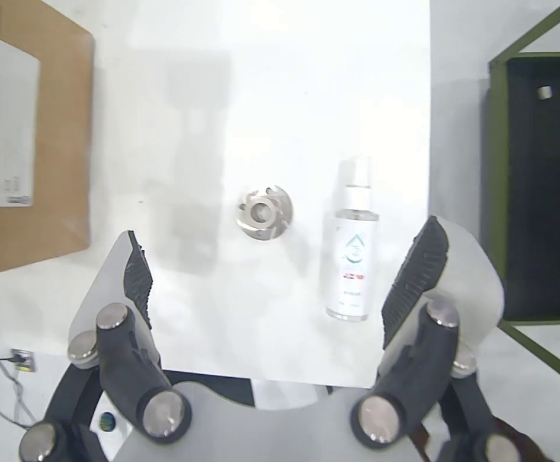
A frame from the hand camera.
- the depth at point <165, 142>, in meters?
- 0.292 m
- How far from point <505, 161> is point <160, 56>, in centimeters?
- 79.0 cm
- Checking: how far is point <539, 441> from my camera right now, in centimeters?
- 84.6 cm
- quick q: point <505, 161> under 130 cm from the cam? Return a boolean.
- true
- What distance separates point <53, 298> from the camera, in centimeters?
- 33.6 cm
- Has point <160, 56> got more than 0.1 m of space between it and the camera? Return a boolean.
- true
